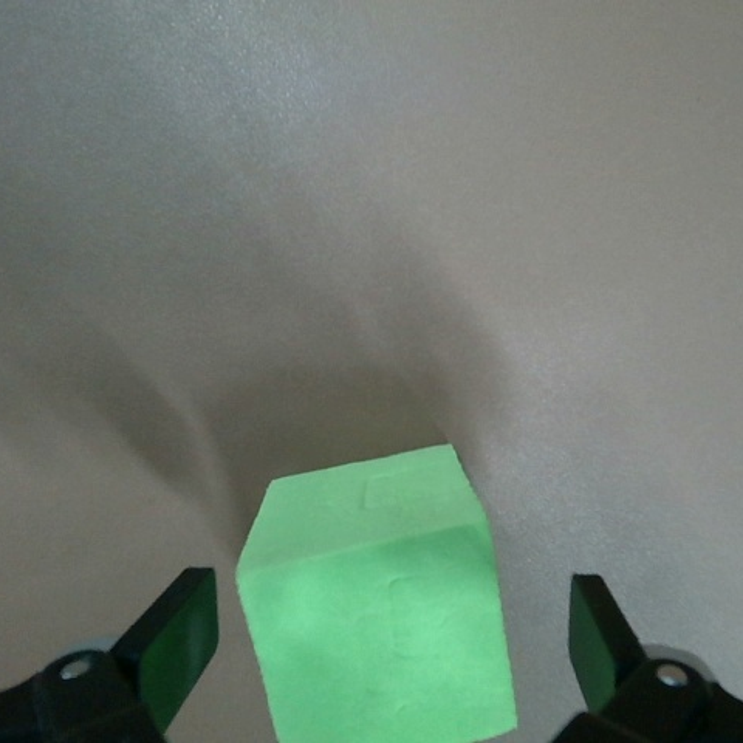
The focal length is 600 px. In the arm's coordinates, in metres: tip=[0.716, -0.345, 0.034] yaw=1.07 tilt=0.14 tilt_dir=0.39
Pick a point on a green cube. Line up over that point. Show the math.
Green cube: at (373, 612)
Where the gripper would land: (394, 604)
Gap right in the image ≈ -0.006 m
Gap up in the image ≈ 0.011 m
Image right, in the arm's axes = (cos(yaw), sin(yaw)) = (cos(1.07), sin(1.07)) = (0.480, 0.877)
Image up, in the arm's axes = (-sin(yaw), cos(yaw)) = (-0.877, 0.480)
Move = gap right * image right + gap up * image up = -0.006 * (0.480, 0.877) + 0.011 * (-0.877, 0.480) = (-0.013, 0.000) m
Target = tip + move = (0.716, -0.345) + (-0.013, 0.000) = (0.703, -0.345) m
Distance to move = sqrt((-0.013)^2 + 0.000^2) = 0.013 m
Lined up already (within 0.02 m)? 0.013 < 0.02, so yes
